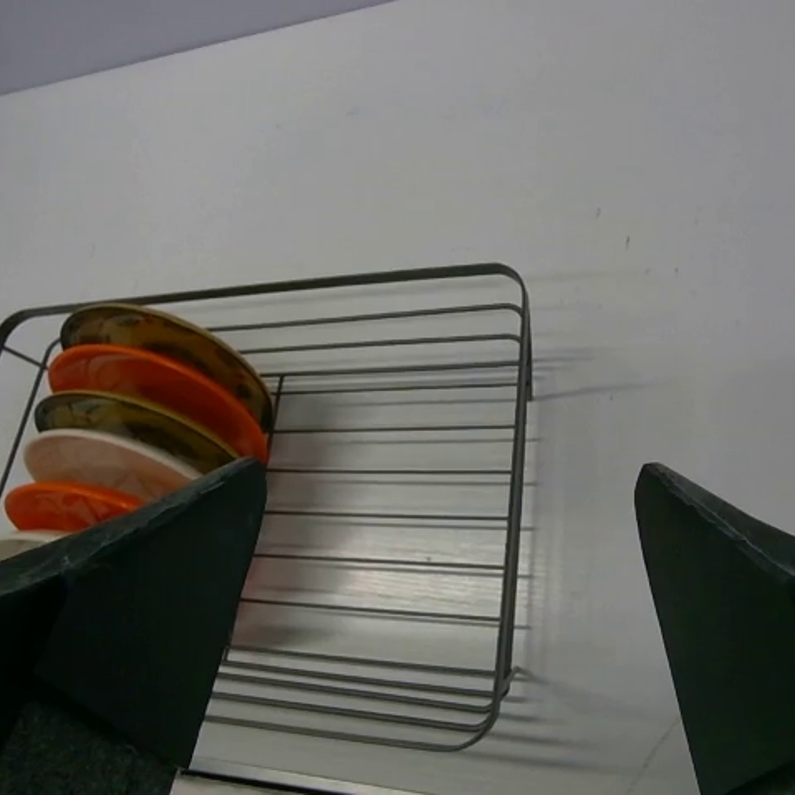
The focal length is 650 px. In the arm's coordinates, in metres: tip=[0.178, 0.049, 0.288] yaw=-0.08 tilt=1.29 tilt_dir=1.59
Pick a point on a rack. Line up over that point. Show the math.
Rack: pixel (510, 431)
Where the gripper would land: (607, 598)
Gap right in the image ≈ -0.057 m
Gap up in the image ≈ 0.111 m
Image right, in the arm's axes = (cos(yaw), sin(yaw)) = (cos(-0.08), sin(-0.08)) = (0.997, -0.080)
Image up, in the arm's axes = (-sin(yaw), cos(yaw)) = (0.080, 0.997)
Move = gap right × image right + gap up × image up = -0.057 × (0.997, -0.080) + 0.111 × (0.080, 0.997) = (-0.048, 0.115) m
New position = tip + move = (0.178, 0.049) + (-0.048, 0.115) = (0.130, 0.164) m
Distance to move = √((-0.048)² + 0.115²) = 0.125 m
Lined up before the move (within 0.02 m)? 0.125 ≥ 0.02, so no
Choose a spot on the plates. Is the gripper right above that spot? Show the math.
Plates: pixel (161, 390)
Where the gripper would land: (607, 598)
Gap right in the image ≈ -0.241 m
Gap up in the image ≈ 0.114 m
Image right, in the arm's axes = (cos(yaw), sin(yaw)) = (cos(-0.08), sin(-0.08)) = (0.997, -0.080)
Image up, in the arm's axes = (-sin(yaw), cos(yaw)) = (0.080, 0.997)
Move = gap right × image right + gap up × image up = -0.241 × (0.997, -0.080) + 0.114 × (0.080, 0.997) = (-0.231, 0.133) m
New position = tip + move = (0.178, 0.049) + (-0.231, 0.133) = (-0.053, 0.182) m
Distance to move = √((-0.231)² + 0.133²) = 0.267 m
Lined up (within 0.02 m)? 0.267 ≥ 0.02, so no
